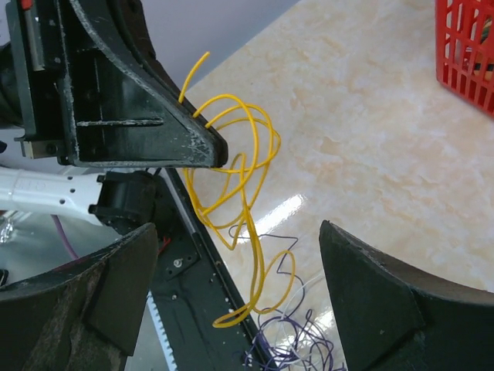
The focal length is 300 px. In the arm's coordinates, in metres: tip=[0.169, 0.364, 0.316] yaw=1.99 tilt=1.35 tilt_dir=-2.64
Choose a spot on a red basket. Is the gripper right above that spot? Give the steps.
Red basket: at (464, 21)
Spot straight below the gripper: (325, 298)
Error right in the picture ≈ 0.200 m
Error up in the picture ≈ 0.258 m
Picture right, in the arm's axes = (cos(yaw), sin(yaw)) = (cos(1.99), sin(1.99)) = (-0.407, 0.913)
Picture up, in the arm's axes = (-sin(yaw), cos(yaw)) = (-0.913, -0.407)
Move = error right × picture right + error up × picture up = 0.200 × (-0.407, 0.913) + 0.258 × (-0.913, -0.407) = (-0.317, 0.078) m
New position = tip + move = (0.169, 0.364) + (-0.317, 0.078) = (-0.148, 0.442) m
Length of the move = √((-0.317)² + 0.078²) = 0.326 m
Lined up (within 0.02 m)? 0.326 ≥ 0.02, so no
